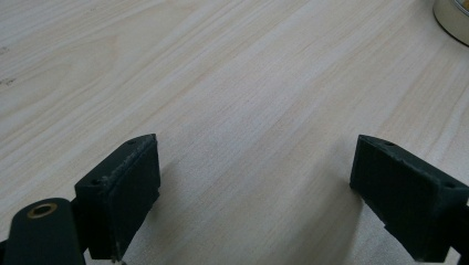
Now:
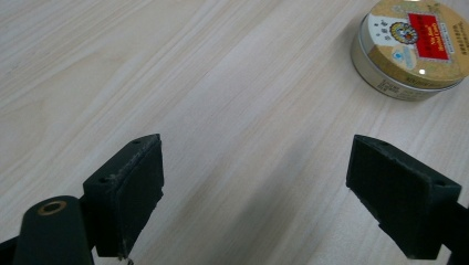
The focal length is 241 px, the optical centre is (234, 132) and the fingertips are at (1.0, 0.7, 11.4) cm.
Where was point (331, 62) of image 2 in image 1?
[412, 20]
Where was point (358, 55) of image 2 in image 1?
[446, 10]
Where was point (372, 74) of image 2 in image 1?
[467, 27]
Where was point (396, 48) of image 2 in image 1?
out of view
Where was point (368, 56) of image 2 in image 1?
[463, 7]
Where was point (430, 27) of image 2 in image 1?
out of view
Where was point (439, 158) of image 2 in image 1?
out of view
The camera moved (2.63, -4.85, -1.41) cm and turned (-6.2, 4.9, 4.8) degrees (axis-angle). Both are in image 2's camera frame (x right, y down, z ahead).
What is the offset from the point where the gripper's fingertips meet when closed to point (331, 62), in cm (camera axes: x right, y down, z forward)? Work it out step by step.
In image 1: (412, 20)
Lens distortion: small
With the camera's turn undone = (412, 20) rotated by (6.2, -4.9, -4.8) degrees = (381, -20)
Parallax in y = -20 - 62 = -82 px
Pixels from centre = -20 - 132 = -152 px
Depth = (focal length · move down - pixels from centre · move ahead) / parallax = (241 · (-4.85) - (-152) · (-1.41)) / (-82) = (-1168.85 - 214.32) / (-82) = -1383.17 / (-82) = 16.9 cm
Right of the camera = (x - centre x) · depth / focal length = (331 - 234) · 16.9 / 241 = 6.8 cm
Down from the camera = (y - centre y) · depth / focal length = (62 - 132) · 16.9 / 241 = -4.9 cm
Offset = (right, down, depth) - fingertips = (6.8, -4.9, 16.9) - (1.0, 0.7, 11.4) = (5.8, -5.6, 5.5) cm
Between the fingers? no
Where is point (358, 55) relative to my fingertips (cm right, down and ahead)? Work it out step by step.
In image 1: (446, 10)
Lens distortion: small
With the camera's turn undone = (446, 10) rotated by (6.2, -4.9, -4.8) degrees = (412, -32)
Parallax in y = -32 - 55 = -87 px
Pixels from centre = -32 - 132 = -164 px
Depth = (focal length · move down - pixels from centre · move ahead) / parallax = (241 · (-4.85) - (-164) · (-1.41)) / (-87) = (-1168.85 - 231.24) / (-87) = -1400.09 / (-87) = 16.1 cm
Right of the camera = (x - centre x) · depth / focal length = (358 - 234) · 16.1 / 241 = 8.3 cm
Down from the camera = (y - centre y) · depth / focal length = (55 - 132) · 16.1 / 241 = -5.1 cm
Offset = (right, down, depth) - fingertips = (8.3, -5.1, 16.1) - (1.0, 0.7, 11.4) = (7.3, -5.8, 4.7) cm
Between the fingers? no
